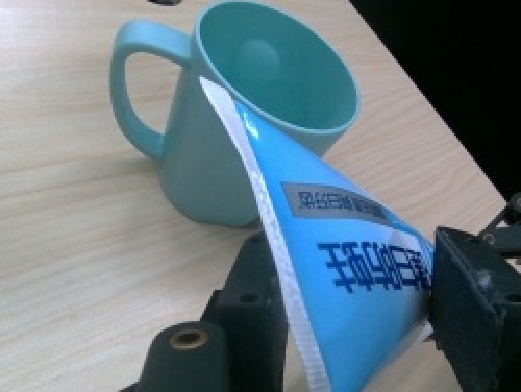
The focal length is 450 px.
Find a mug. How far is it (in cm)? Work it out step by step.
Pixel: (251, 49)
Edges: (152, 159), (296, 19)
Size in the image = sqrt((296 - 152)^2 + (159 - 19)^2) = 201 px
Real size ≈ 10.9 cm
Distance from the camera = focal length * real size / size in the image = 450 * 10.9 / 201 = 24.4 cm
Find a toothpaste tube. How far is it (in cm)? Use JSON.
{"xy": [351, 255], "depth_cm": 8.7}
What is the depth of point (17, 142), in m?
0.234
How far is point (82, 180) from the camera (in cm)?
24.2
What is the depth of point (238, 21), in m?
0.234
